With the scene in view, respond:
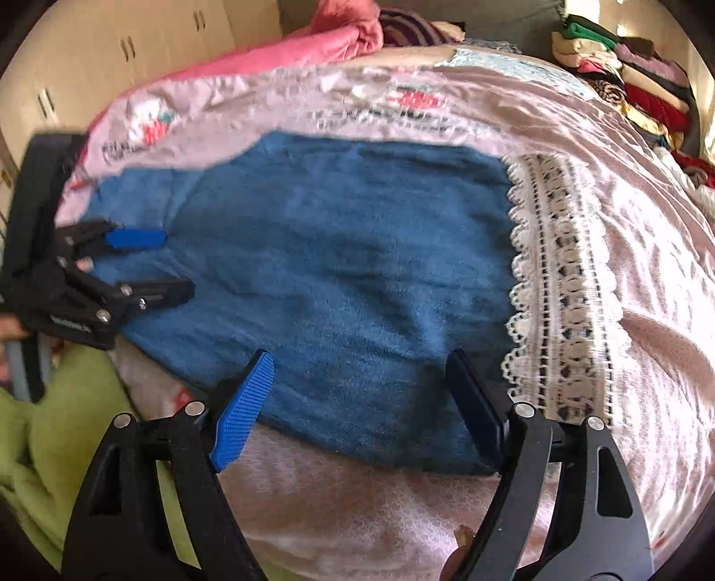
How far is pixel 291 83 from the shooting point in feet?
1.35

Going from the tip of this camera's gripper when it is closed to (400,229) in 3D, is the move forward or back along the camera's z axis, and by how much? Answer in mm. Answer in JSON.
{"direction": "forward", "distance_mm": 23}

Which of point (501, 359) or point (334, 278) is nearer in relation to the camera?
point (501, 359)

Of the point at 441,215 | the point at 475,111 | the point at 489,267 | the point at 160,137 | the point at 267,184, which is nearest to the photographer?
the point at 489,267

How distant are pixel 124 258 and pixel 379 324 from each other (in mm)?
245

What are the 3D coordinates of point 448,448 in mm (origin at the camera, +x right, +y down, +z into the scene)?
(37, 66, 93)

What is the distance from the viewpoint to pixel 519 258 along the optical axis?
0.13m

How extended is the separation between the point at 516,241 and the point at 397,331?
0.09 metres

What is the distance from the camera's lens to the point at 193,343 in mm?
135

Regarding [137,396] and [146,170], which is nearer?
[137,396]

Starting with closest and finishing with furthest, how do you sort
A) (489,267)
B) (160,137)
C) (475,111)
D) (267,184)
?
1. (489,267)
2. (267,184)
3. (475,111)
4. (160,137)

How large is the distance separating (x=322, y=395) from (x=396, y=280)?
0.214 ft

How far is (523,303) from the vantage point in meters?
0.12

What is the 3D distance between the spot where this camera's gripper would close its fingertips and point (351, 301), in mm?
29

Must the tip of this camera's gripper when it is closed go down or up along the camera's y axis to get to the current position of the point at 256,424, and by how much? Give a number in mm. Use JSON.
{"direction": "down", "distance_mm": 30}

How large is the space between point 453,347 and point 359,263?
64mm

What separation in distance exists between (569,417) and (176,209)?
31.5 cm

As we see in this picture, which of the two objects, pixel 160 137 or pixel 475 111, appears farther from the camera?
pixel 160 137

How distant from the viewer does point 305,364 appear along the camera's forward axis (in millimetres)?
121

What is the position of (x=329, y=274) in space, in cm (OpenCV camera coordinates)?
(-1.4, -0.6, 14.3)

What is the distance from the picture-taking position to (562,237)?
0.402 feet

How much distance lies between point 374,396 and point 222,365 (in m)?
0.08

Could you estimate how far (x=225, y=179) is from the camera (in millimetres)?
221

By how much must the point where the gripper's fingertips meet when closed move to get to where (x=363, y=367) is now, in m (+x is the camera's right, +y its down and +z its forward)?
(0.002, -0.001, -0.013)

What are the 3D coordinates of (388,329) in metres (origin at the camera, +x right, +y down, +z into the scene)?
(0.014, 0.020, 0.125)

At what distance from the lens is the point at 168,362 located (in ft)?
0.43

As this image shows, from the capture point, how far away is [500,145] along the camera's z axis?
221mm
